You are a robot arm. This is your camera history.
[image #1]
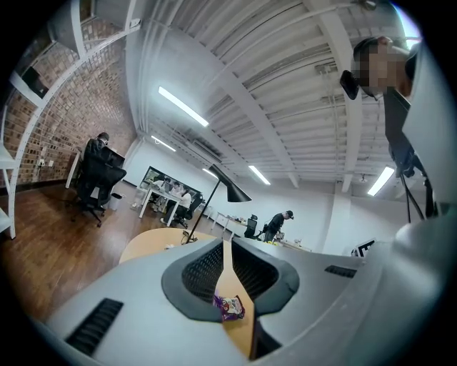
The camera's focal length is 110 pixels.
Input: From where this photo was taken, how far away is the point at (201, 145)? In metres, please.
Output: 4.18
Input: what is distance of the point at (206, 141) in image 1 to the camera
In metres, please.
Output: 4.09
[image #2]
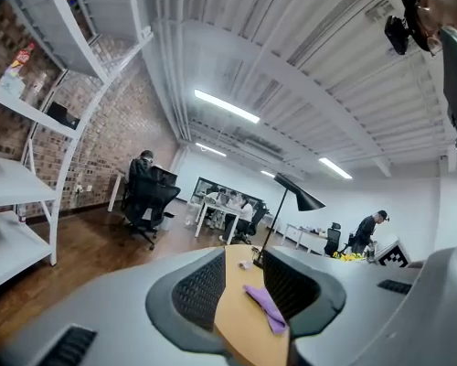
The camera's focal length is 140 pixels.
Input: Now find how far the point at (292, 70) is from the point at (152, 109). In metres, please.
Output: 2.85
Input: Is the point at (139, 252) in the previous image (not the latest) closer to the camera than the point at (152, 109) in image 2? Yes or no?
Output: yes
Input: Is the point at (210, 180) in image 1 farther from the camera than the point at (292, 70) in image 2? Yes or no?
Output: yes
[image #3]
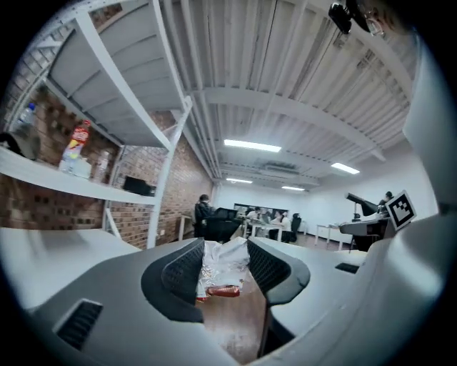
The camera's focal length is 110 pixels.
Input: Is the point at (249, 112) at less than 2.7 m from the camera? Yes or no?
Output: yes
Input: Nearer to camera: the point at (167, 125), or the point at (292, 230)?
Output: point at (167, 125)
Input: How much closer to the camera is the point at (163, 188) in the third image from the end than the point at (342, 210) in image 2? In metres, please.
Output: 1.07
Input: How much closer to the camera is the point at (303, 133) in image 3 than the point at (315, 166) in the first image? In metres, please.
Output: 0.48
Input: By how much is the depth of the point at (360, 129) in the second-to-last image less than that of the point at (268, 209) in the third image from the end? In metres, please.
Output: 2.63
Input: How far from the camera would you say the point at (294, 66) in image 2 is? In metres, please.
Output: 1.50
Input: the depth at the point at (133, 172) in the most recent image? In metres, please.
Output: 1.04
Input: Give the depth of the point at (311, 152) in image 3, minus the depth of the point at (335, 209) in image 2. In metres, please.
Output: -0.92
